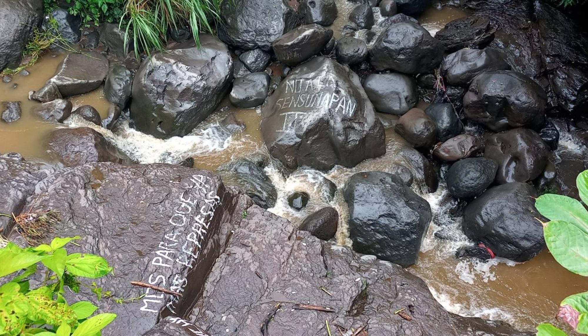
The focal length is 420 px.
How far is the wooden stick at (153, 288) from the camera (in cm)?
277.7
